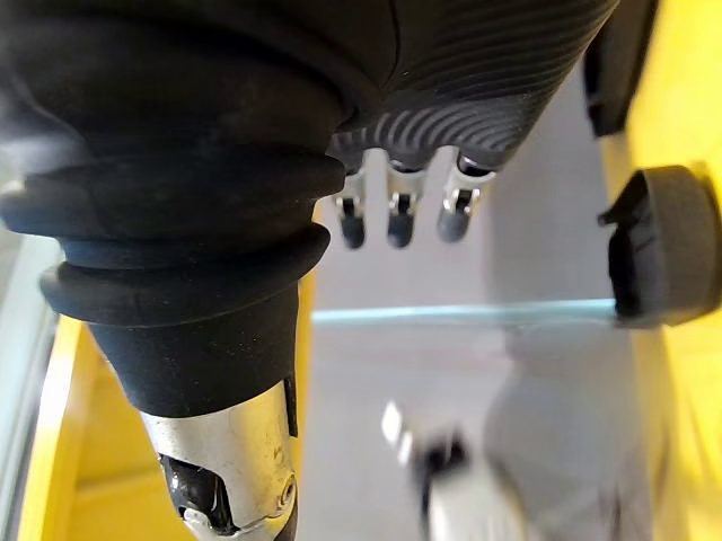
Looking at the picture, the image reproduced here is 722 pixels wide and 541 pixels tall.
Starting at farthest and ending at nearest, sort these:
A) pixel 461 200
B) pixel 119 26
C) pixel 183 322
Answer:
1. pixel 461 200
2. pixel 183 322
3. pixel 119 26

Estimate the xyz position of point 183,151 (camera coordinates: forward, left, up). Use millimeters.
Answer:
(46, 23, 18)

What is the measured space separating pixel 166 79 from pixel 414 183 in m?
0.12

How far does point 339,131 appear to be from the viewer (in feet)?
0.21

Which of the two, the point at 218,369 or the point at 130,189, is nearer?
the point at 130,189

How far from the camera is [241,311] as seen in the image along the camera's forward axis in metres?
0.06

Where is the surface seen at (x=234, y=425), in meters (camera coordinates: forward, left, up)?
(0.075, 0.026, -0.031)

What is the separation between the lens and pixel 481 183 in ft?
0.47

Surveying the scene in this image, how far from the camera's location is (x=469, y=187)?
149 millimetres

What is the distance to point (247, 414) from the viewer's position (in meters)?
0.07

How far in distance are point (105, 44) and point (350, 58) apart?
0.102 ft

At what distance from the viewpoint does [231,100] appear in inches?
1.73

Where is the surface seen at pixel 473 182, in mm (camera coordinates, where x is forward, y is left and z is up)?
(144, -52, 44)

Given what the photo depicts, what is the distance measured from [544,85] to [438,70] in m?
0.03

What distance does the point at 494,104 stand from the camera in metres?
0.08

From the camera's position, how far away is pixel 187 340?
2.45 inches

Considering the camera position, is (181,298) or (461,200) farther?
(461,200)

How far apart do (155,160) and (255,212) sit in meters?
0.01

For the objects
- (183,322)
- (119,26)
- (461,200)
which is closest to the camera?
(119,26)

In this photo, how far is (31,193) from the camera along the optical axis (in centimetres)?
4.7

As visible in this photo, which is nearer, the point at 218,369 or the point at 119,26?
the point at 119,26

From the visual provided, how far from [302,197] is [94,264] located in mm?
35
